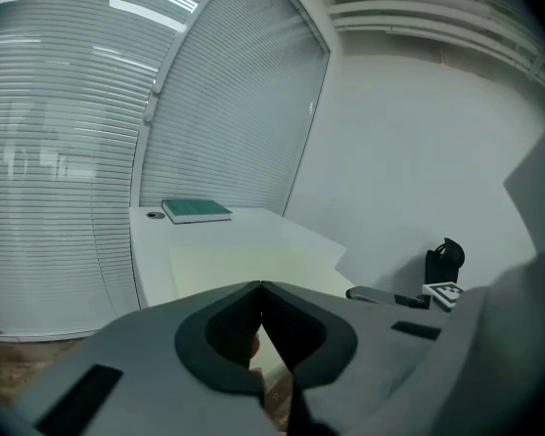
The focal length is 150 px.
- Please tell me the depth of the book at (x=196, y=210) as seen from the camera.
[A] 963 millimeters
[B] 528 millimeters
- B
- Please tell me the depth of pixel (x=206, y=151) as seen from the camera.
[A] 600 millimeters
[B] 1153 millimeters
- A
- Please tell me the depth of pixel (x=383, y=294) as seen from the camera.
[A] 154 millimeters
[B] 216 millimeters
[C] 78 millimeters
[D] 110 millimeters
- A
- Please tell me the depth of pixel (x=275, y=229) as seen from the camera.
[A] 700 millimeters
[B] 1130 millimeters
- A
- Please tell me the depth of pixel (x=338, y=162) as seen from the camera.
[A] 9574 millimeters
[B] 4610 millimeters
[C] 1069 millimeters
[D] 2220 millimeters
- C
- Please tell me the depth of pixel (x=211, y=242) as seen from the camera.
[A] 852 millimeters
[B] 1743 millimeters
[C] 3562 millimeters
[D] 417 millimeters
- D
